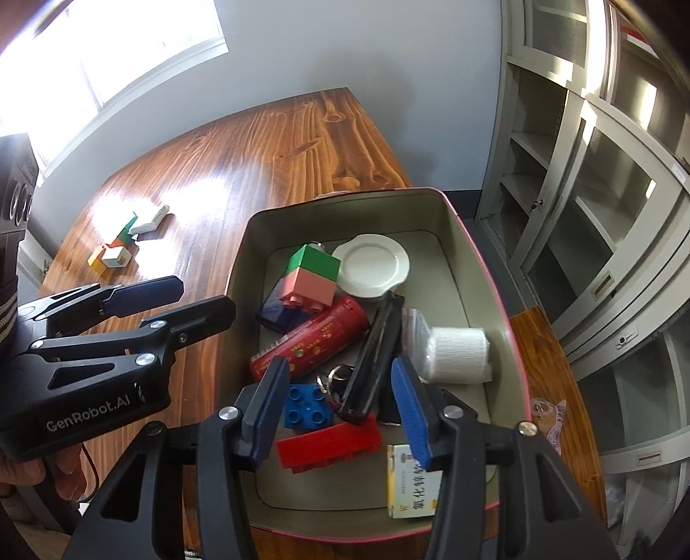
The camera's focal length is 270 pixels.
Q: the depth at the spot at [510, 364]?
A: About 131 millimeters.
Q: Need to know if the spot at [371, 318] is further from the camera than the spot at [253, 484]. (Y/N)
A: Y.
Q: Depth estimate for the spot at [321, 231], please.
A: About 247 millimeters.
Q: Looking at this photo, what's the depth of the spot at [390, 491]?
A: About 108 millimeters.
Q: The spot at [333, 419] and the spot at [259, 308]: which is further from the camera?
A: The spot at [259, 308].
Q: The spot at [390, 491] is how far from the spot at [321, 231]?
A: About 219 millimeters.
